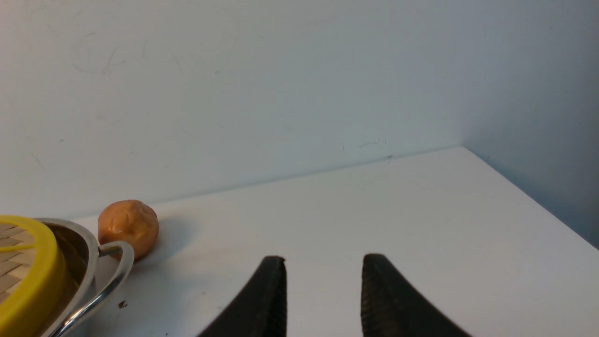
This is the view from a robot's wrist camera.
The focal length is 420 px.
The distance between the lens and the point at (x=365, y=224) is 47.7 cm.
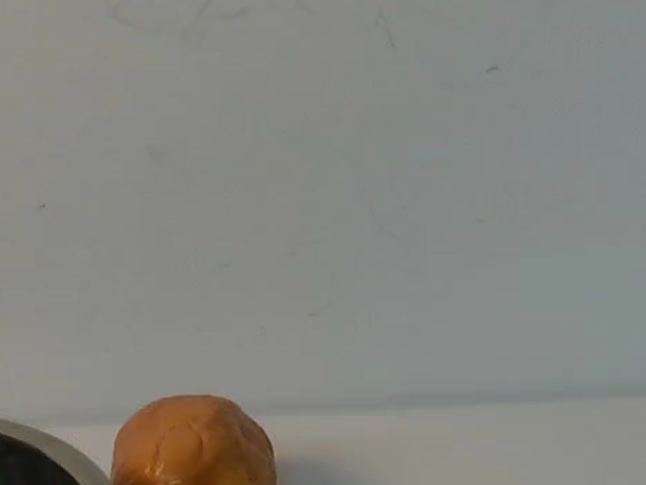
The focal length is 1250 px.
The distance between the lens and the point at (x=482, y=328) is 60.4 cm.
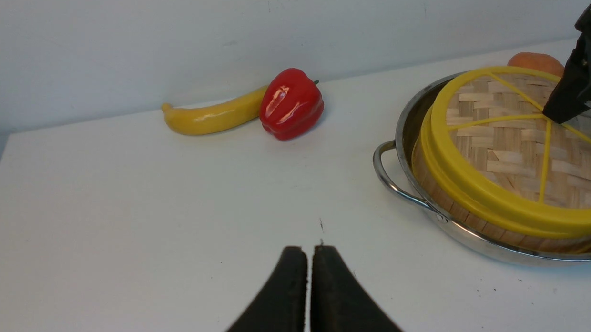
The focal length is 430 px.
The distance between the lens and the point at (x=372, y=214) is 49.6 cm.
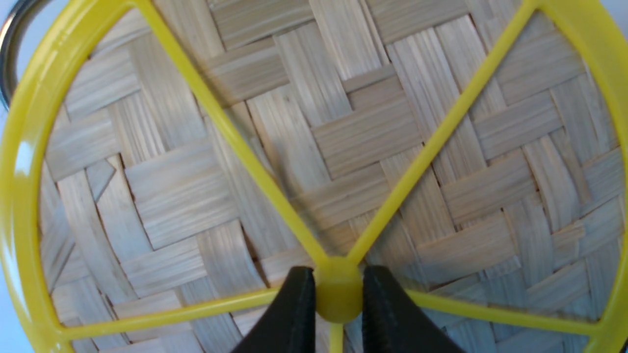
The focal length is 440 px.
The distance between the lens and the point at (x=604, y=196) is 13.4 cm.
